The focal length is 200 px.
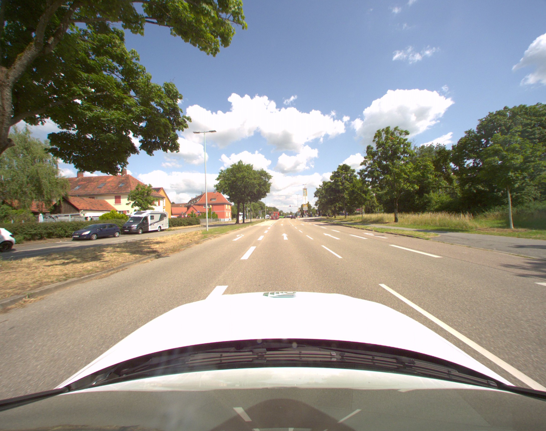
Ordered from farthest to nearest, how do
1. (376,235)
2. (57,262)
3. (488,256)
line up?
1. (376,235)
2. (488,256)
3. (57,262)

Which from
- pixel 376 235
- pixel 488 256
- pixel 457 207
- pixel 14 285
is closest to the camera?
pixel 14 285

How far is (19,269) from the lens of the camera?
17.5 ft

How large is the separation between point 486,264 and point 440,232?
10351mm

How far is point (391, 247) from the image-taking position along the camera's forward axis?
9.46 m

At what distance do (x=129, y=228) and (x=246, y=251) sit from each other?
22250mm

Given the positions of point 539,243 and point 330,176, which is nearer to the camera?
point 539,243

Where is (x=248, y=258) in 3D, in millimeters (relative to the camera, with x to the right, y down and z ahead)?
(-1039, 1557, 7356)

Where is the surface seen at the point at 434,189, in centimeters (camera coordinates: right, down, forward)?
(3446, -534, 4479)

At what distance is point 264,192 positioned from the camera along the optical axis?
4165 centimetres

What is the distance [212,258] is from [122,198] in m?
38.4

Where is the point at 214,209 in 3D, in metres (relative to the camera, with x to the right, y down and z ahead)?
(-21.87, -1.77, 72.15)

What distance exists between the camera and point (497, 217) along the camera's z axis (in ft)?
71.2

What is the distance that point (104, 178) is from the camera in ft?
133

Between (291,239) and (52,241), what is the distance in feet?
66.0

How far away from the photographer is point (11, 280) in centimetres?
444

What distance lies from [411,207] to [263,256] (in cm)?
5112

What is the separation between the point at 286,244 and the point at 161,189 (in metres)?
63.1

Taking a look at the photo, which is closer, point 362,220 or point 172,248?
point 172,248

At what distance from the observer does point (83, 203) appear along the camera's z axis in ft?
105

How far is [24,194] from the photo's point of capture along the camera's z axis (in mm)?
26187

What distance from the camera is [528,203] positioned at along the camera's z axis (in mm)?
22156

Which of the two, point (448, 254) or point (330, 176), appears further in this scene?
point (330, 176)
